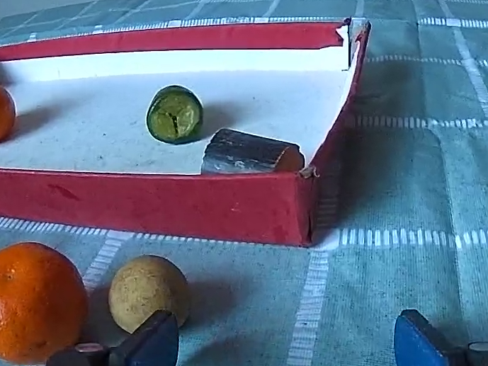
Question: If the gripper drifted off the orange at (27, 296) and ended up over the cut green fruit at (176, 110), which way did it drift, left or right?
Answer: right

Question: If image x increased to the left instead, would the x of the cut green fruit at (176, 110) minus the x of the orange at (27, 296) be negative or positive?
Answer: negative

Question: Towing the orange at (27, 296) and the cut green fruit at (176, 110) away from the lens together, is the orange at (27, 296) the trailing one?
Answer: yes

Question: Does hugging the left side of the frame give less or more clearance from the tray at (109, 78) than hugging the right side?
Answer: less

